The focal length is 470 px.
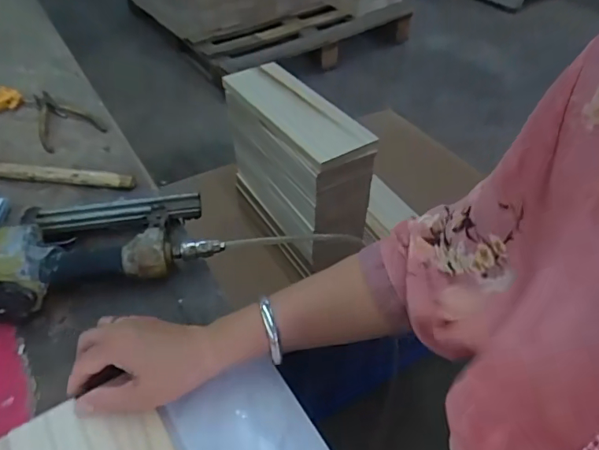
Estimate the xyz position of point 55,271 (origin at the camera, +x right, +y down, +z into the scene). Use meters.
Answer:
(-0.257, 0.049, 0.500)

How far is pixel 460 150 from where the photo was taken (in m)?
1.88

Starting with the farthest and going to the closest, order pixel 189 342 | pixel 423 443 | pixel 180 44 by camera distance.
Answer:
pixel 180 44 → pixel 423 443 → pixel 189 342

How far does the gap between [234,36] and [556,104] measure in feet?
7.40

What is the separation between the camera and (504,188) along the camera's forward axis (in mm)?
269

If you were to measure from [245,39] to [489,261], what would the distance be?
218.6cm

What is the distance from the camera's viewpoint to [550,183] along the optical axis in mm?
221

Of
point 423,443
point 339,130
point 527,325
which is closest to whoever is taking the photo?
point 527,325

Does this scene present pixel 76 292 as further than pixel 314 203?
No

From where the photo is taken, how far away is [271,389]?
0.43 meters

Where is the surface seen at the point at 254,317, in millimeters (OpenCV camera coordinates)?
(-40, 83, 422)

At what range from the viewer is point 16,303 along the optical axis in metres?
0.48

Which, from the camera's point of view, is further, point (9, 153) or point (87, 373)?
point (9, 153)

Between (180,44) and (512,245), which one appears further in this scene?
(180,44)

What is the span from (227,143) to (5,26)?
75.7 centimetres

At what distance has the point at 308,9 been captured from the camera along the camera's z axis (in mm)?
2423

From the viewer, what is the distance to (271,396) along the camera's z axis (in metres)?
0.43

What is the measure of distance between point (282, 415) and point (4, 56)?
917mm

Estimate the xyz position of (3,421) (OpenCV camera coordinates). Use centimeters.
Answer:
(-27.0, 17.9, 43.3)

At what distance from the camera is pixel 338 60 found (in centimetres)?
226.4

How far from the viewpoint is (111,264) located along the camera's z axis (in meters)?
0.52

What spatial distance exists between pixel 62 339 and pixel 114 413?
13.3 cm

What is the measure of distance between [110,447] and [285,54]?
2.05 meters
